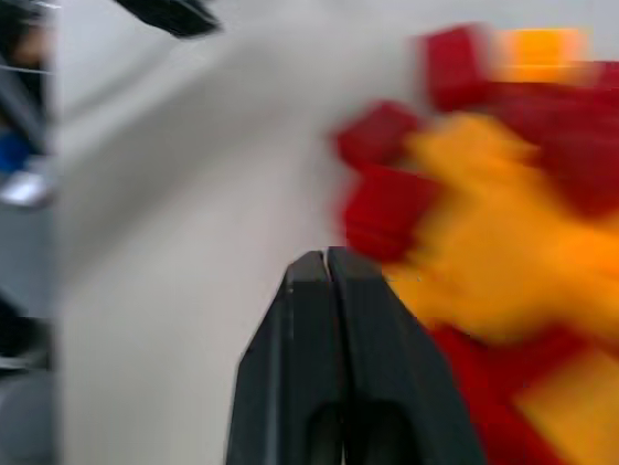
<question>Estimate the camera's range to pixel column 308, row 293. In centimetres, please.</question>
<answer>Close to 7.1 centimeters.</answer>
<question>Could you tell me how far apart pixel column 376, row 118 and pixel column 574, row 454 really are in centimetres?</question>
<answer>I get 14.2 centimeters.</answer>
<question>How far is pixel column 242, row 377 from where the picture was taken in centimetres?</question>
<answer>Somewhere near 6.5 centimeters.</answer>
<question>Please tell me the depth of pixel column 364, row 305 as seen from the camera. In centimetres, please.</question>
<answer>Estimated at 7.0 centimeters.</answer>
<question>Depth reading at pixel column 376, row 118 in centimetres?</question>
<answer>Depth: 19.4 centimeters.</answer>
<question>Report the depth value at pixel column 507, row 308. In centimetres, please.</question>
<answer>Maybe 12.3 centimeters.</answer>
